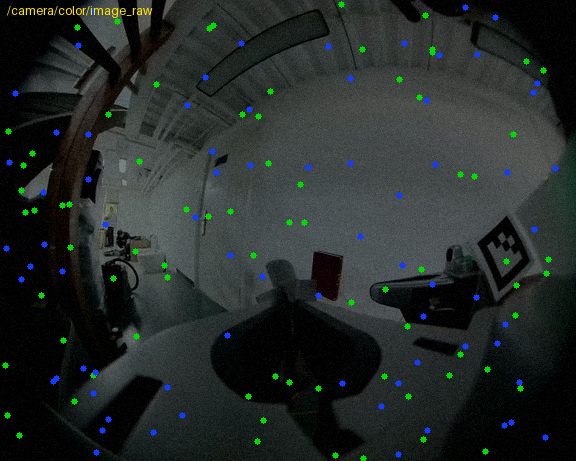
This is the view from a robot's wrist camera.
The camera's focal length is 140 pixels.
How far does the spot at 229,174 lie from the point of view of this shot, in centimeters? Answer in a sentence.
The spot at 229,174 lies at roughly 142.2 cm from the camera.

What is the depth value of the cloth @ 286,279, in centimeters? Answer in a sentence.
Seen from the camera, the cloth @ 286,279 lies at a depth of 11.6 cm.

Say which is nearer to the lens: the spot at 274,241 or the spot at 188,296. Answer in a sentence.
In this photo, of the spot at 274,241 and the spot at 188,296, the one closer to the camera is the spot at 274,241.

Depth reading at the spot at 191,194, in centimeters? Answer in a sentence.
Judging by eye, the spot at 191,194 is 192.7 cm from the camera.

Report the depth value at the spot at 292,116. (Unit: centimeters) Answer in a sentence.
The spot at 292,116 lies at roughly 104.5 cm from the camera.

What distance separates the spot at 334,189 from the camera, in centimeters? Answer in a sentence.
Relative to the camera, the spot at 334,189 sits at a depth of 83.7 cm.

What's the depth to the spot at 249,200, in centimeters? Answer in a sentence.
Looking through the camera, the spot at 249,200 is about 119.4 cm away.

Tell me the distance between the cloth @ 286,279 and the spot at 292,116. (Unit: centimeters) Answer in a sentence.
The cloth @ 286,279 and the spot at 292,116 are 144.3 cm apart.

